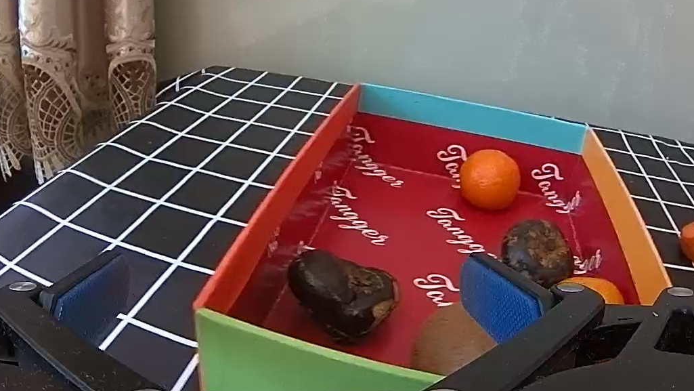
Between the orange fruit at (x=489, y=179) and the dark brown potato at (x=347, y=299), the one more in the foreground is the dark brown potato.
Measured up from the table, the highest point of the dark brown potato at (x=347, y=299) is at three centimetres.
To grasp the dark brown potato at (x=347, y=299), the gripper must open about four centimetres.
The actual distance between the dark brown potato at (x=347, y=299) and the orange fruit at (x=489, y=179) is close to fourteen centimetres.
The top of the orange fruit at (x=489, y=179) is three centimetres above the table.
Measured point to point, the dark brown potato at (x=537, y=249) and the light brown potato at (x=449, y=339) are ten centimetres apart.
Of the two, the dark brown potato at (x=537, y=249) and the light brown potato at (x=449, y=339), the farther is the dark brown potato.
